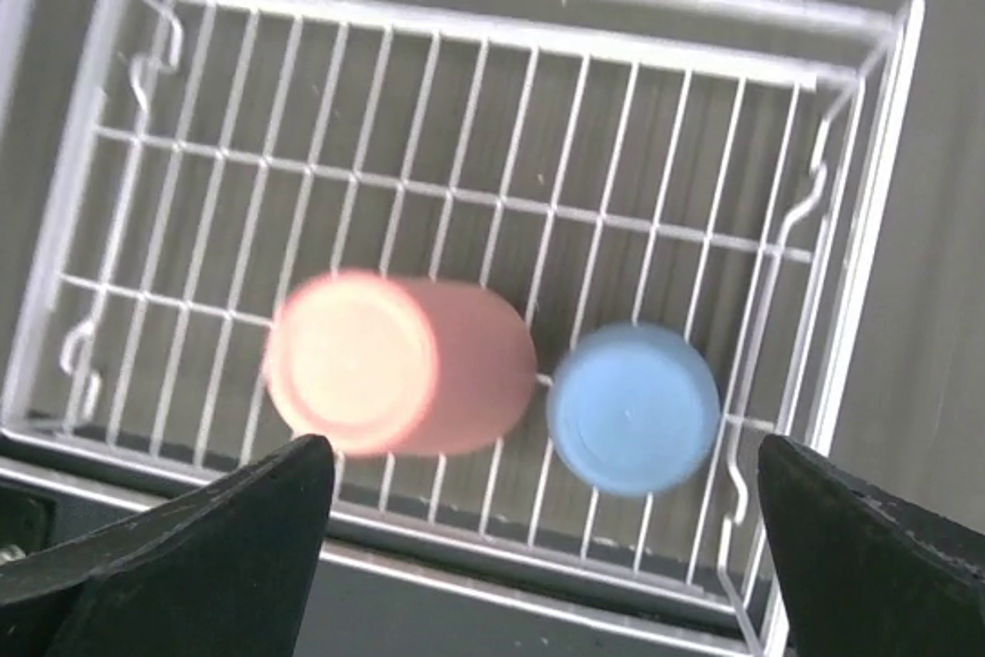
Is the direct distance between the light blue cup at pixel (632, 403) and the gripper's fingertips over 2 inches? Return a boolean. True
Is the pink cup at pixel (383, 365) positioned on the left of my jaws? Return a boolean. True
